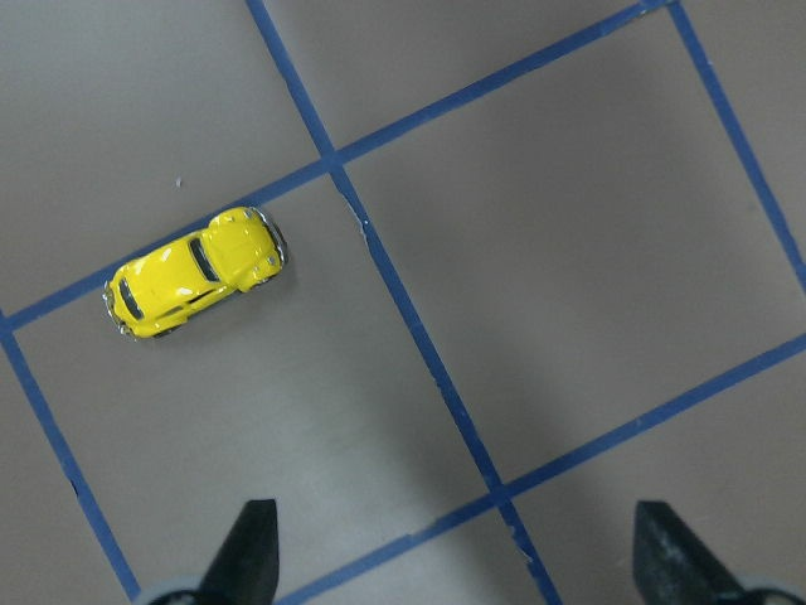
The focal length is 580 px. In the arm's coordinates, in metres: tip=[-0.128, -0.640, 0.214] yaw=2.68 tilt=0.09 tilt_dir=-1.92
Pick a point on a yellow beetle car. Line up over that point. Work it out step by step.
Yellow beetle car: at (153, 295)
Going straight down, the gripper lands at: (429, 388)
Offset right in the picture ≈ -0.167 m
Offset up in the picture ≈ 0.062 m
Picture right, in the arm's axes = (cos(yaw), sin(yaw)) = (cos(2.68), sin(2.68)) = (-0.895, 0.445)
Picture up, in the arm's axes = (-sin(yaw), cos(yaw)) = (-0.445, -0.895)
Move = offset right × picture right + offset up × picture up = -0.167 × (-0.895, 0.445) + 0.062 × (-0.445, -0.895) = (0.122, -0.130) m
Goal = tip + move = (-0.128, -0.640) + (0.122, -0.130) = (-0.006, -0.770) m
Length of the move = √(0.122² + (-0.130)²) = 0.178 m
Lined up to begin with (within 0.02 m)? 0.178 ≥ 0.02, so no
